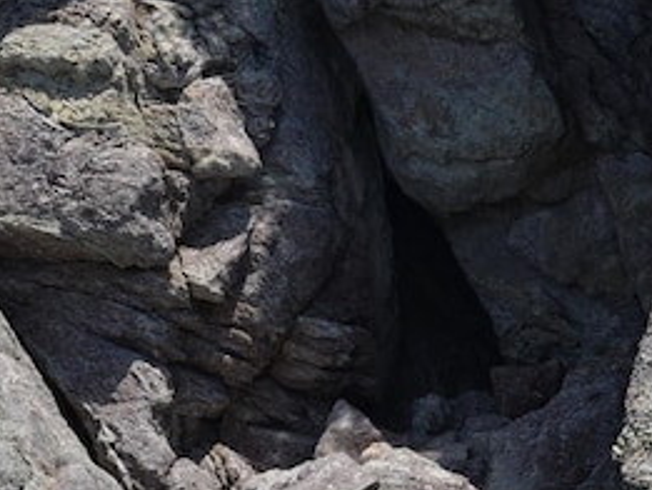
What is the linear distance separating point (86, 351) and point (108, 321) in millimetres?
621

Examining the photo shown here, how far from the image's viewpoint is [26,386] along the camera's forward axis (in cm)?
3355

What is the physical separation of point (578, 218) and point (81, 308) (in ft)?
28.6

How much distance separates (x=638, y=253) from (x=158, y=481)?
29.2ft

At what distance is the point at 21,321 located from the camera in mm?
35934

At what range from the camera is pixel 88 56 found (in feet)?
117

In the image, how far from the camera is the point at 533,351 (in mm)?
37911

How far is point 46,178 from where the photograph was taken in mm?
35223

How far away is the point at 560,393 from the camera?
117ft

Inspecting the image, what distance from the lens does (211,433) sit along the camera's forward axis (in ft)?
121

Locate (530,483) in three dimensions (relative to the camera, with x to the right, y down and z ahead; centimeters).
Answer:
(322, 376, 3445)

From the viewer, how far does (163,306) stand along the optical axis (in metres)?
36.3

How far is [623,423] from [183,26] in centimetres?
1079

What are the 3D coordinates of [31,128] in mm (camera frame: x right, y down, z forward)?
(-4785, -1886, 35390)

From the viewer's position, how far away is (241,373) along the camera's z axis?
3687 centimetres

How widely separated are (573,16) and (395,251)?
555 centimetres

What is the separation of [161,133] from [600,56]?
7.72m

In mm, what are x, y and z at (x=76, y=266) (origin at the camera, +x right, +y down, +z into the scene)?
(-4126, 350, 35984)
